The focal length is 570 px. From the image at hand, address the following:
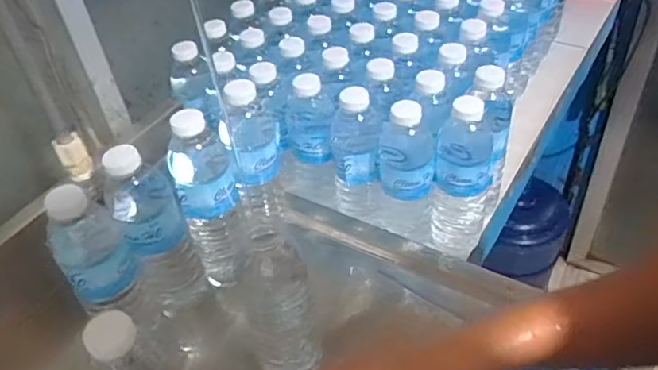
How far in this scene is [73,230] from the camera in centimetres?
48.0

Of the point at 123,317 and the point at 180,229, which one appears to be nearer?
the point at 123,317

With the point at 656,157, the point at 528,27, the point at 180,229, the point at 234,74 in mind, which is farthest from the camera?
the point at 656,157

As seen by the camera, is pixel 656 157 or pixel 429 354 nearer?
pixel 429 354

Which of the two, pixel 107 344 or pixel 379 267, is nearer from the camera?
pixel 107 344

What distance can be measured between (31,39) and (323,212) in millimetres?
380

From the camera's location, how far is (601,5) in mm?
1118

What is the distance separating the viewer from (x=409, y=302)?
24.05 inches

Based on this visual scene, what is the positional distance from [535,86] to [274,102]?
0.450 meters

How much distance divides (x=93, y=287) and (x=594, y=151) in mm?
1252

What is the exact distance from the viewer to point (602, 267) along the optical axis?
5.312ft

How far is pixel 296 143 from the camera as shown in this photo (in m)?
0.668

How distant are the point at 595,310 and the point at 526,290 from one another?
0.242m

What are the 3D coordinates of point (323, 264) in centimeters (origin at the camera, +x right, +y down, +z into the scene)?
(-0.6, 9.0, 63.7)

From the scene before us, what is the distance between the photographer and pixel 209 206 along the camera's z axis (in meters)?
0.572

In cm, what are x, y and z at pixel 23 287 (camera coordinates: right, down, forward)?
(-36.5, 12.3, 67.8)

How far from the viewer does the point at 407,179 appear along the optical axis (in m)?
0.612

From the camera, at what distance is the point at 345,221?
0.693 metres

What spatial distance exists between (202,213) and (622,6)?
0.969 m

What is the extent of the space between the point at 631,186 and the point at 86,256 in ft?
6.200

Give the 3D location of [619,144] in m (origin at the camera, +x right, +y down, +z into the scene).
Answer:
(0.729, -0.101, 1.425)

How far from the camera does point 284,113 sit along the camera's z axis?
0.674 metres

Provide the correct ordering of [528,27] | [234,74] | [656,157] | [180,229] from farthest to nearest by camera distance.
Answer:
1. [656,157]
2. [528,27]
3. [234,74]
4. [180,229]
